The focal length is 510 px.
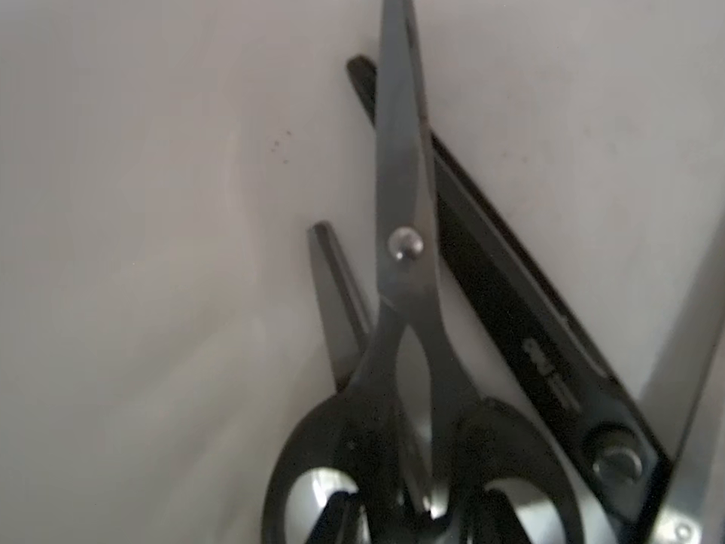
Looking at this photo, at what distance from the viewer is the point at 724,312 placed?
8.3cm

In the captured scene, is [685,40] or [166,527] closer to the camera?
[685,40]

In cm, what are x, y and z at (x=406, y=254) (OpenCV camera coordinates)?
(0.8, -0.3, 8.5)

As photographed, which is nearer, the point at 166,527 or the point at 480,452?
the point at 480,452

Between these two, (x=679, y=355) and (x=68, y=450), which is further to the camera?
(x=68, y=450)

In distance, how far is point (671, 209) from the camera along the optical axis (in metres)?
0.081

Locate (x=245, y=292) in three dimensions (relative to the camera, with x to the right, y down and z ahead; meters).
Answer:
(-0.023, 0.003, 0.103)

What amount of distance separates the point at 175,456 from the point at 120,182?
2.23 inches

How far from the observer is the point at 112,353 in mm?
114

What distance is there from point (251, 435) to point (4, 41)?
8.6 centimetres

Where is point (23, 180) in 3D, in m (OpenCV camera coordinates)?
(-0.067, -0.018, 0.106)

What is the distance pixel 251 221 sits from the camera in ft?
0.324

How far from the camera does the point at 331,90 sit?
0.088 metres

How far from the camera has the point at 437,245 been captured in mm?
85

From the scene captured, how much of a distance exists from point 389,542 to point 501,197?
0.059 m

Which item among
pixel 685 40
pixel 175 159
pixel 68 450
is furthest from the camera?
pixel 68 450

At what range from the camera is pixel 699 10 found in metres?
0.071

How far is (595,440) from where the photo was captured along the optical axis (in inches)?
3.26

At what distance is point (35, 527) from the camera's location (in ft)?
0.438

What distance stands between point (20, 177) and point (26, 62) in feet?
0.069

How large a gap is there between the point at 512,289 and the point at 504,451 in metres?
0.025

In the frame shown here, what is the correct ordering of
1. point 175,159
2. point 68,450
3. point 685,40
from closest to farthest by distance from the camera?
point 685,40, point 175,159, point 68,450

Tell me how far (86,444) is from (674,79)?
0.449 ft
